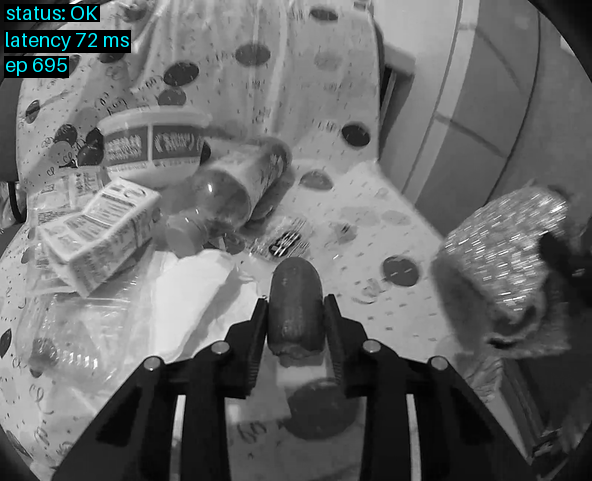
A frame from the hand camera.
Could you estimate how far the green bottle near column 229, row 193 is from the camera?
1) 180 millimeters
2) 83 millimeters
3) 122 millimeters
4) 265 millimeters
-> 1)
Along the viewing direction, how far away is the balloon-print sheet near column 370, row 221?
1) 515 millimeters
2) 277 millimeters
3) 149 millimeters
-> 2)
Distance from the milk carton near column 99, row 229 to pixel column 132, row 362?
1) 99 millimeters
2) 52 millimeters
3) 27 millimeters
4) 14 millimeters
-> 1)
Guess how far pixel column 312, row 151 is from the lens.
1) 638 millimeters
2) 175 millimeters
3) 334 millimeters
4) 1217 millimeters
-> 3)
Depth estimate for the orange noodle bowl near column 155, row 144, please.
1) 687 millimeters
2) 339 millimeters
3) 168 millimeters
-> 3)
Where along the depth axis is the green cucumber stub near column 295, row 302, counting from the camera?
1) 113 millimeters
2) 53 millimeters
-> 1)
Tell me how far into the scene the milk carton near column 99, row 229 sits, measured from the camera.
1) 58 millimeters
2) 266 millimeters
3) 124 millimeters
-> 3)
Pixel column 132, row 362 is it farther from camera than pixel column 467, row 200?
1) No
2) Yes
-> 1)
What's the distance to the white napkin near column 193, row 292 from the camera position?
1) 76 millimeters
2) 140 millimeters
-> 2)
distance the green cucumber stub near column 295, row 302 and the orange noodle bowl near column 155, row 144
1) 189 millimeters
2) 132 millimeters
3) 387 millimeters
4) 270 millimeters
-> 1)
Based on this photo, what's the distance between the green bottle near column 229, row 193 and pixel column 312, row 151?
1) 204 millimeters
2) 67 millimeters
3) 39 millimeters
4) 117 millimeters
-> 1)
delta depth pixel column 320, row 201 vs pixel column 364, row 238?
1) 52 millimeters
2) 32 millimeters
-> 1)
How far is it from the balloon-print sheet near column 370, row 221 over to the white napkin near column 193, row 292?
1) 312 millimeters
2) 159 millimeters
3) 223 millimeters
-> 3)
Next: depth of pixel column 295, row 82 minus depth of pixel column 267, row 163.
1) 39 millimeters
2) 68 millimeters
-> 1)
